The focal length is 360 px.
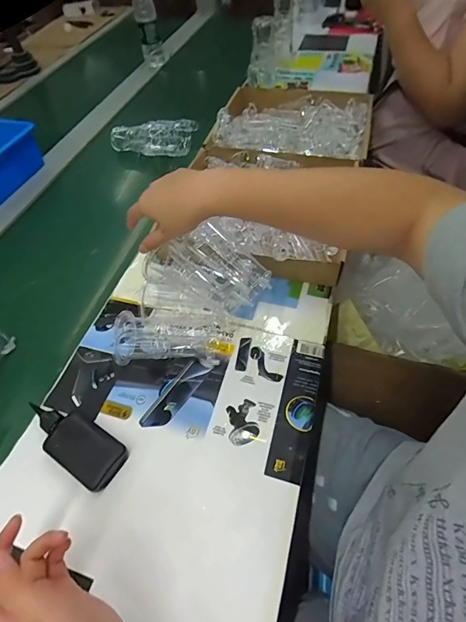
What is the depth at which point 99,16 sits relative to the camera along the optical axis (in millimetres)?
1506

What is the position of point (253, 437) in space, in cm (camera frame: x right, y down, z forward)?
(2.4, 14.9, 43.2)

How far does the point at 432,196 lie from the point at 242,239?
0.300 metres

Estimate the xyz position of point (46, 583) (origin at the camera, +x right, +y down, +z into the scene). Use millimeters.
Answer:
(-155, 227, 304)

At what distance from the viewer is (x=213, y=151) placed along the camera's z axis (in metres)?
0.729

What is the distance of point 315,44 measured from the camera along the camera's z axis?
1.283m

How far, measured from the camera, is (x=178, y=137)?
2.588 ft

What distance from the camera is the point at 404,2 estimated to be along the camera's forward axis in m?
0.676

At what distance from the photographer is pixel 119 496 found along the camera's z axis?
1.334 feet

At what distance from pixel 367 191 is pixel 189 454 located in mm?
345

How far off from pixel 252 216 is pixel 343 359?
1.142 feet

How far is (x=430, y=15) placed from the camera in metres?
0.719

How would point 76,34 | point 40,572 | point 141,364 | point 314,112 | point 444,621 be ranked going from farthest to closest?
point 76,34 → point 314,112 → point 141,364 → point 40,572 → point 444,621

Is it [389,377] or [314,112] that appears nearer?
[389,377]

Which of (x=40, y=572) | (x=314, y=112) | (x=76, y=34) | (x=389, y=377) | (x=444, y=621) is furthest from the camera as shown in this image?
(x=76, y=34)

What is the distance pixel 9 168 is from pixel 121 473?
70.0cm

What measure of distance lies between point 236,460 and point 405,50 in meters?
0.817

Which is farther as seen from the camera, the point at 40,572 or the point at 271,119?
the point at 271,119

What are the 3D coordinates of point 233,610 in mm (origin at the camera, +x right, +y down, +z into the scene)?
(0, 279, 347)

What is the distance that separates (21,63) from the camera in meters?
1.179

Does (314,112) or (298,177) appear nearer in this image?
(298,177)

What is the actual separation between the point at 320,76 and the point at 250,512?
1.141 metres

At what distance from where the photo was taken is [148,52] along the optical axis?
1.114m
